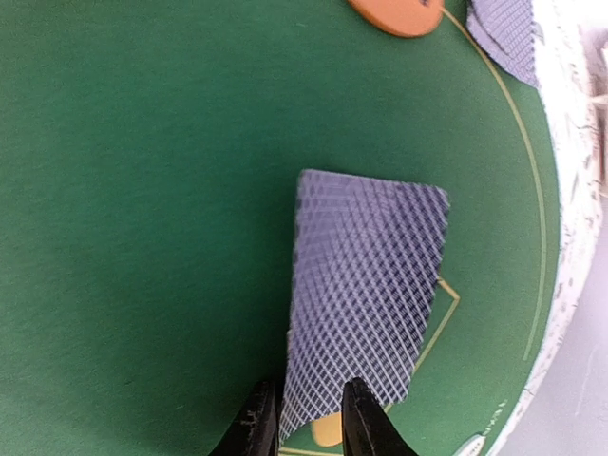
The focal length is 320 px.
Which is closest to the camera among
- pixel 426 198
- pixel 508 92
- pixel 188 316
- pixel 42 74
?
pixel 42 74

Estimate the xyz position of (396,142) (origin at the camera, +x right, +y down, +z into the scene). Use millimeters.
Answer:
(29, -27, 99)

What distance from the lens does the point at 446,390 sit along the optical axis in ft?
0.47

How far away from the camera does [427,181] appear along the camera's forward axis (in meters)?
0.11

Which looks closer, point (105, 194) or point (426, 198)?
point (105, 194)

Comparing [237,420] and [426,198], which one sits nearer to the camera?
[237,420]

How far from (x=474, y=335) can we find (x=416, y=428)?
58 millimetres

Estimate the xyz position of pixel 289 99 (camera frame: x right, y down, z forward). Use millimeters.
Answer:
(-4, -33, 81)

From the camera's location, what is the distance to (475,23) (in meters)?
0.10

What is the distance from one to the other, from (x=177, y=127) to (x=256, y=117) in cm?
2.0

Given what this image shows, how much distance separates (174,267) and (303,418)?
66mm

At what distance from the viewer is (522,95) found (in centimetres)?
13.6

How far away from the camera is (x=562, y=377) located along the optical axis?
25.7 cm

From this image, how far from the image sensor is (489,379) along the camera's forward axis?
0.17m

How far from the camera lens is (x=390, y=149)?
0.10 metres

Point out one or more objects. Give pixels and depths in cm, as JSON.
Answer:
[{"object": "orange button", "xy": [394, 12], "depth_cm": 8.8}]

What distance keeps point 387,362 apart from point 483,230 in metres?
0.07

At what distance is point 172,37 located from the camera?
0.06 m
